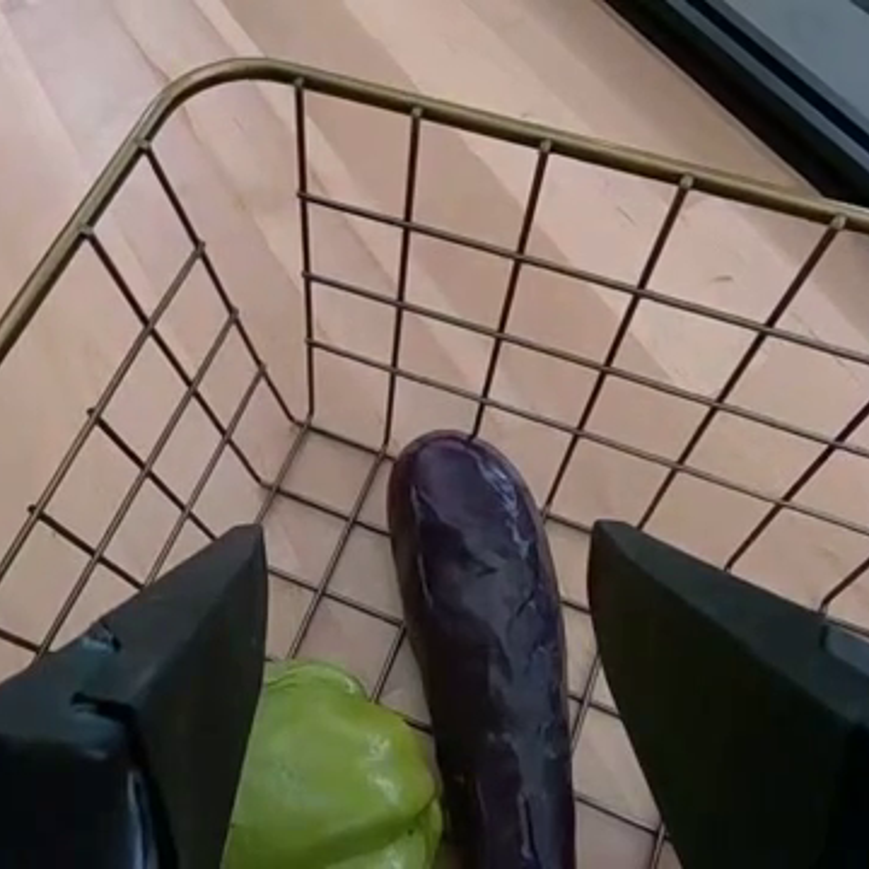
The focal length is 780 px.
Which should a helper touch first if told to work through the objects from right to left in this photo, the long dark purple eggplant at [488, 633] or the pale green leafy vegetable at [310, 785]?

the long dark purple eggplant

If this photo were mirrored horizontally, would the long dark purple eggplant at [488, 633] appear to the left or right of the pale green leafy vegetable at [310, 785]?

left

